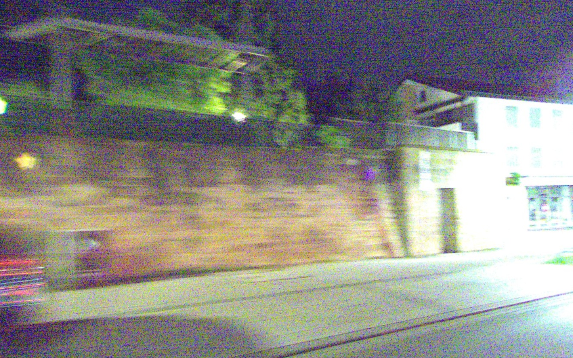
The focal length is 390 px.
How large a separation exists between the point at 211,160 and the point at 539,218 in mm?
25701

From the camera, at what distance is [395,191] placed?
41.1ft

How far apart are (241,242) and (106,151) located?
140 inches

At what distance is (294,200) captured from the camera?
10148 millimetres

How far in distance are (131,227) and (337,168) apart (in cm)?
591

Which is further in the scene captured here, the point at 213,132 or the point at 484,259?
the point at 484,259

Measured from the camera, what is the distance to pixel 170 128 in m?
9.88

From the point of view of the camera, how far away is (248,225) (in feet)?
30.1

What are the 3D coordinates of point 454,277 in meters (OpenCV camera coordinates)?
(3.58, 2.03, 8.59)

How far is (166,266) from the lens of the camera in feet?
25.8

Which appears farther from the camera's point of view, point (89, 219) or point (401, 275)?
point (401, 275)

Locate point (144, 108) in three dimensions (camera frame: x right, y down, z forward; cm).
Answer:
(-362, -172, 973)

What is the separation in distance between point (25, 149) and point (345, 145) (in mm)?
8958

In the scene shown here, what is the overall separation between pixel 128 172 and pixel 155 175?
55cm

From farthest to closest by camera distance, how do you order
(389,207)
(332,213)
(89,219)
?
(389,207)
(332,213)
(89,219)

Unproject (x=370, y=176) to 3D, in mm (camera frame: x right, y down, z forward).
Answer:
(2510, -81, 11990)

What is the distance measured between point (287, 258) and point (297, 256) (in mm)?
312

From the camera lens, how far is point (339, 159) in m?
11.2

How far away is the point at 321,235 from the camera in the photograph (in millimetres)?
10510

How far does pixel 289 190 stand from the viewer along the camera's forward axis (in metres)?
10.1

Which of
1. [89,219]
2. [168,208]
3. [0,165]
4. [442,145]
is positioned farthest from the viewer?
[442,145]

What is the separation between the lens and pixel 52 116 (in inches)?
321

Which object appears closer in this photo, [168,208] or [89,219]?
[89,219]
